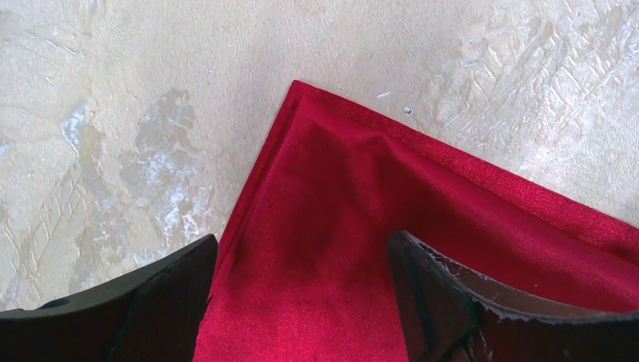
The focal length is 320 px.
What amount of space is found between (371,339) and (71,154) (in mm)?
181

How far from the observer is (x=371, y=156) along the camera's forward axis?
14.4 centimetres

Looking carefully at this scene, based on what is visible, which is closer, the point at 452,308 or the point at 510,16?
the point at 452,308

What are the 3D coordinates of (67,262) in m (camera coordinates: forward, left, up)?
(0.177, 0.142, -0.044)

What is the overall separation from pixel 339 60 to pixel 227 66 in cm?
5.4

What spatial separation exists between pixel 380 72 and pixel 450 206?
6.7 centimetres

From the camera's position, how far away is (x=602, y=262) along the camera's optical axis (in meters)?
0.13

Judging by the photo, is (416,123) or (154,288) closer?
(154,288)

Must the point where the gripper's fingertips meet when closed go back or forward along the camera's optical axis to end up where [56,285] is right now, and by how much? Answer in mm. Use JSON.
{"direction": "forward", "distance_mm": 32}

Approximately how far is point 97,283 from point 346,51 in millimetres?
180

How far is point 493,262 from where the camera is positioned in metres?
0.14

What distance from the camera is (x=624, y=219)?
0.462 feet

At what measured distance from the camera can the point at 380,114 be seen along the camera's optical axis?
148mm

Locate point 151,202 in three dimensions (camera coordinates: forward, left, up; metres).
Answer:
(0.167, 0.090, -0.009)

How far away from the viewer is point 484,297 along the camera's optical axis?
7.9cm

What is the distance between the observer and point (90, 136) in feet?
0.55

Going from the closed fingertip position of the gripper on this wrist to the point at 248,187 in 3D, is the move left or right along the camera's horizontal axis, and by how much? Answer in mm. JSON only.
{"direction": "left", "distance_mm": 30}

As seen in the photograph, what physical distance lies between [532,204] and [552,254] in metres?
0.02

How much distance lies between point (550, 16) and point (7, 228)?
29.2 cm

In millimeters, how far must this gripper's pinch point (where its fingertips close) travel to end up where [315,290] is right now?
28

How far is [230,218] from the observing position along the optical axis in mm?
162

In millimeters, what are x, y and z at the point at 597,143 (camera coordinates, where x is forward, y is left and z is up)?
(138, -118, 17)

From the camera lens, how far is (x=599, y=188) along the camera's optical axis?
5.53 inches

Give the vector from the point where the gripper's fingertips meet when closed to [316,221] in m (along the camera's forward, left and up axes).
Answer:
(0.004, -0.004, 0.008)

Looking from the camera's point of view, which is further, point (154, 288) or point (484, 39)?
point (484, 39)
